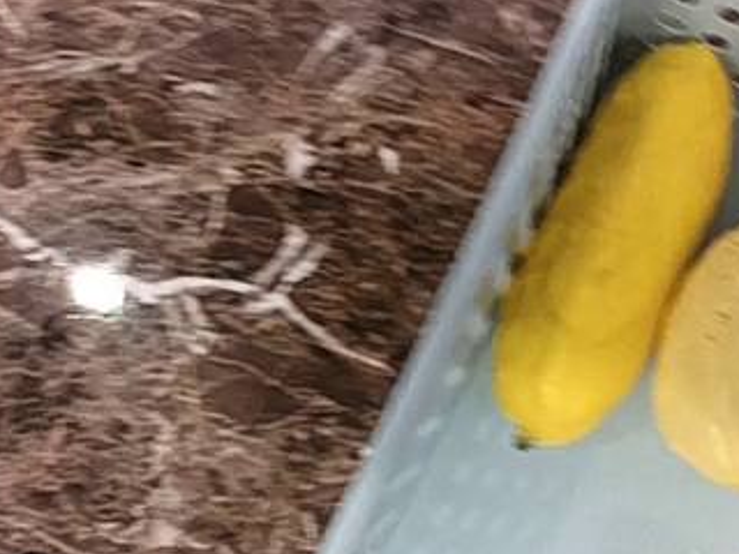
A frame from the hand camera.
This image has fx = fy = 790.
Question: Give me the range from the camera to the spot at 188,412. Use m. Tell me briefly.
Answer: It's roughly 0.260m from the lens.

Question: Taking depth into account, what's the distance between the spot at 204,511 and the spot at 49,26? Use m. Tell me briefly.
Answer: 0.194m or so.

Question: What is the true 3D distance from the spot at 400,280 to the spot at 677,375? Use m. Tell me briefly.
Answer: Estimated: 0.097m.

Question: Tell me the distance from the camera to the spot at 677,375. Use m. Tell me briefly.
Answer: It's roughly 0.191m from the lens.

Question: Distance of the spot at 303,481 from the lens? Use m. Tell me briefly.
Answer: It's roughly 0.252m from the lens.

